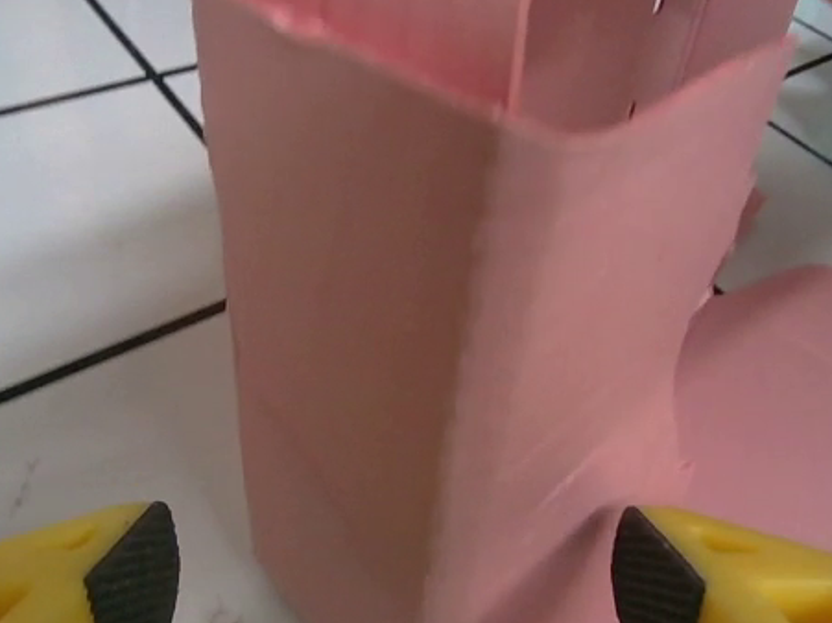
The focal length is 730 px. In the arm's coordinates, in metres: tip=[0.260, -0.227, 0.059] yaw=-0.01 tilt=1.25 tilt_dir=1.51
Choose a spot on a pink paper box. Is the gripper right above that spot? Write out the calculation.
Pink paper box: at (427, 380)
Spot straight below the gripper: (396, 538)
Error right in the picture ~ -0.004 m
Error up in the picture ~ -0.003 m
Picture right, in the arm's axes = (cos(yaw), sin(yaw)) = (cos(-0.01), sin(-0.01)) = (1.000, -0.010)
Picture up, in the arm's axes = (-sin(yaw), cos(yaw)) = (0.010, 1.000)
Move = error right * picture right + error up * picture up = -0.004 * (1.000, -0.010) + (-0.003) * (0.010, 1.000) = (-0.004, -0.003) m
Target = tip + move = (0.260, -0.227) + (-0.004, -0.003) = (0.256, -0.230) m
Distance to move = sqrt((-0.004)**2 + (-0.003)**2) = 0.005 m
Lined up (within 0.02 m)? 0.005 < 0.02, so yes
